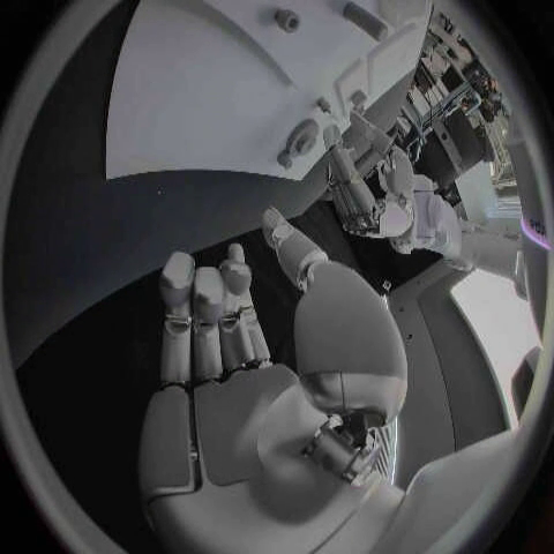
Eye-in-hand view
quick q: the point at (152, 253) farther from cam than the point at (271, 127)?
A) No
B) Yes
B
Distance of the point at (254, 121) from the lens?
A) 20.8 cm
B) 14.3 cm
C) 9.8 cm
B
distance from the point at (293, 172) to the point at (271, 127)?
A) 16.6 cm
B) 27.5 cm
A
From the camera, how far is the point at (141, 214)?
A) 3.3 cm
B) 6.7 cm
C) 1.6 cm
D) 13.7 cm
D
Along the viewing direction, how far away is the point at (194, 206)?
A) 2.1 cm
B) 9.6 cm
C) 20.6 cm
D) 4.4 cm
C
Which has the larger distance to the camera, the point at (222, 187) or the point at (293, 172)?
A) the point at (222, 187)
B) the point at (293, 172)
B
